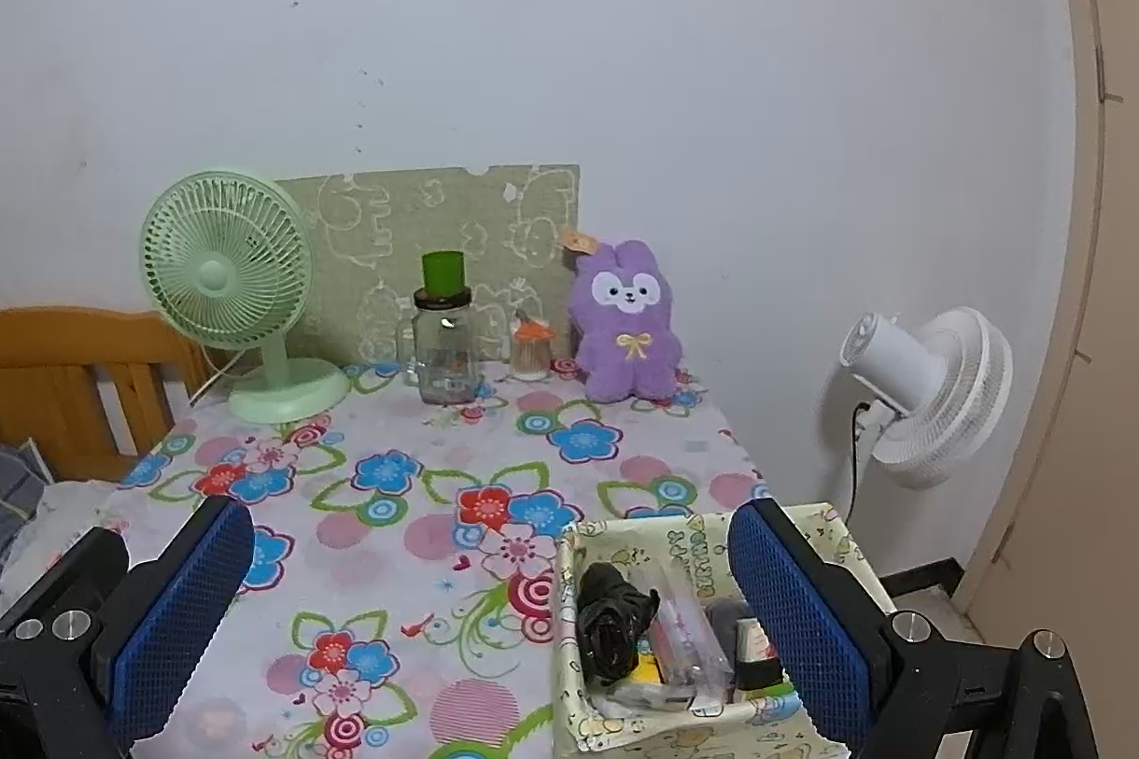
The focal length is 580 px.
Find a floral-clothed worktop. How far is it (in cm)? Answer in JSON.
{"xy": [400, 539], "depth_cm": 48.9}
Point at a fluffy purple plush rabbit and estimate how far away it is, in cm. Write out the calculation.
Location: (625, 322)
Edges: (574, 329), (671, 319)
Apparent size = √((671 − 574)² + (329 − 319)²) = 98 px
Actual size ≈ 12.8 cm
Distance from the camera = focal length × actual size ÷ apparent size = 580 × 12.8 ÷ 98 = 75.8 cm
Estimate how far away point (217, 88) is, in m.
0.714
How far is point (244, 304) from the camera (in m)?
0.604
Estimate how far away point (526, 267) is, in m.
0.811
